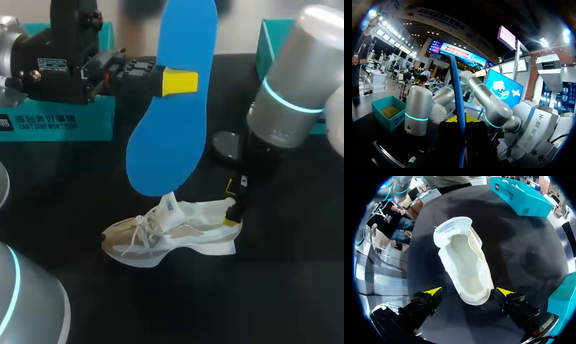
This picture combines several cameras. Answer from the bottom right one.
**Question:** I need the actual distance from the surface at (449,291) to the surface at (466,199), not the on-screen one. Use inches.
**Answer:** about 21.1 inches

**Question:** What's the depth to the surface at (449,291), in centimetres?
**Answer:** about 23.0 centimetres

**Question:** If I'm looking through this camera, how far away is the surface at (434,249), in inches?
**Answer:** about 11.2 inches

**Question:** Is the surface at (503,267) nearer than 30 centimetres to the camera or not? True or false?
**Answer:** true

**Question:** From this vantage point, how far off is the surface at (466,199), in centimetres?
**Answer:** about 35.5 centimetres

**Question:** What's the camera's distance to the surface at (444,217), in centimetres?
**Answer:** about 33.1 centimetres

